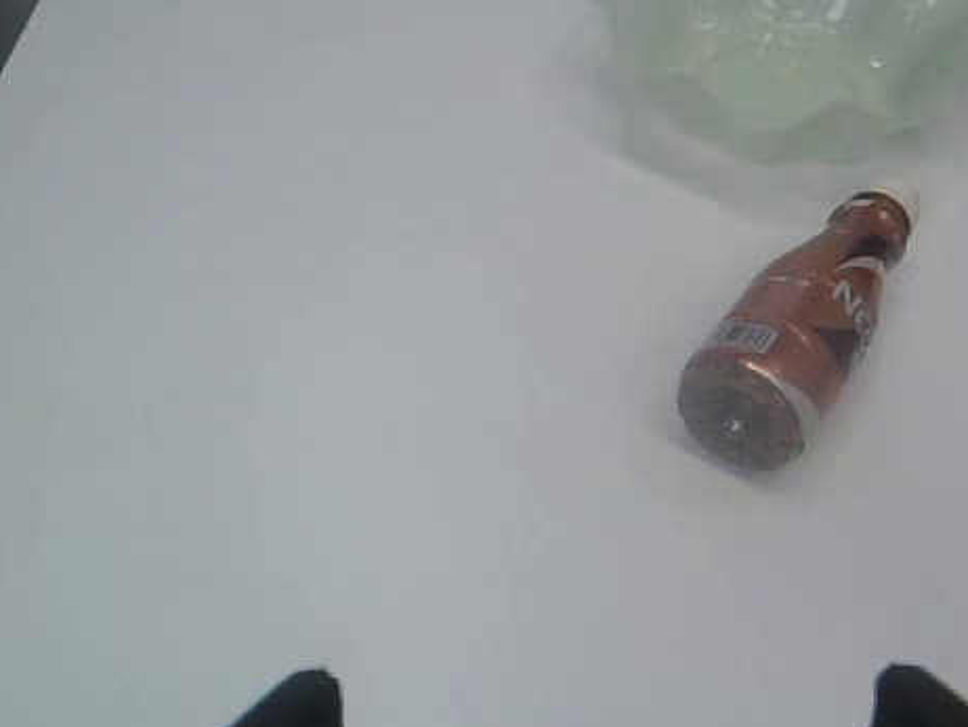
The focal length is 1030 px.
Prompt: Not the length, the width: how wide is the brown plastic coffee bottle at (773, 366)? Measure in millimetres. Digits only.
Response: 52

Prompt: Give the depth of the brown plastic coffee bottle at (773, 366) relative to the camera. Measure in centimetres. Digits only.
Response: 38.4

